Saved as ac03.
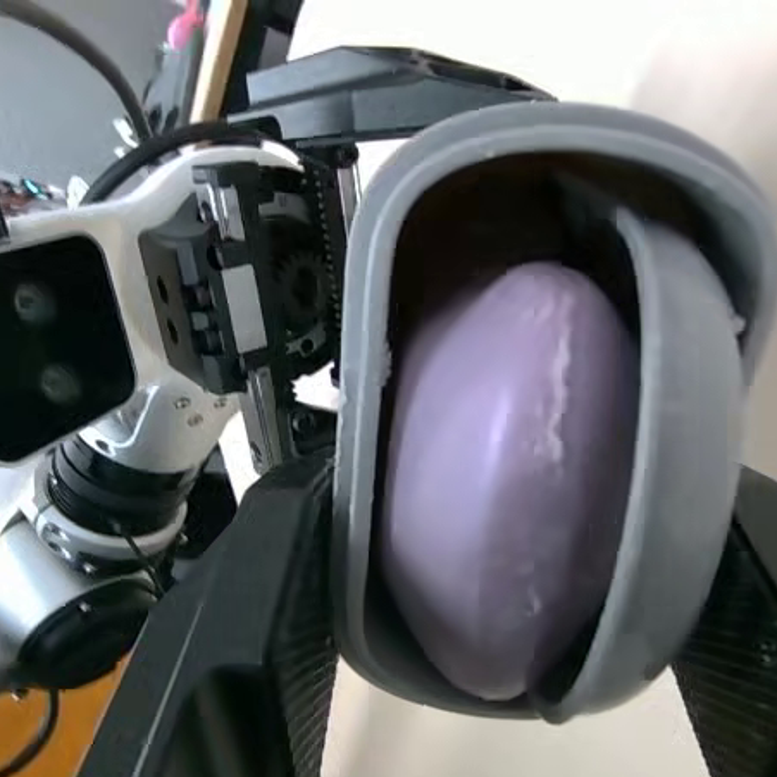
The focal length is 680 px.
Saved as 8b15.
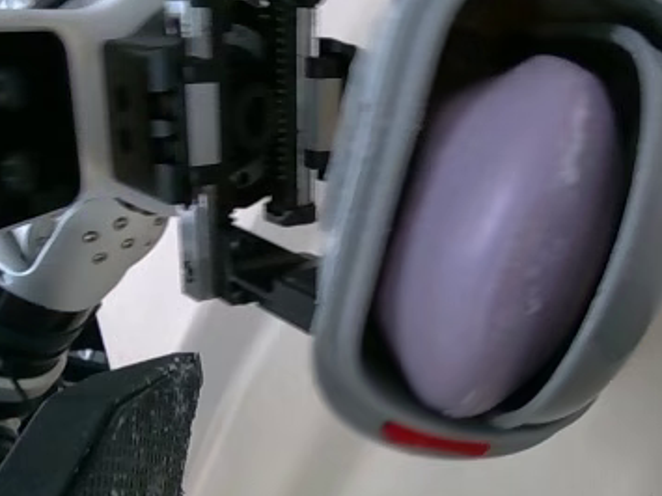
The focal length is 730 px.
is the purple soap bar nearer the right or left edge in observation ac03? right
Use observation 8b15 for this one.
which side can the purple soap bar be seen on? right
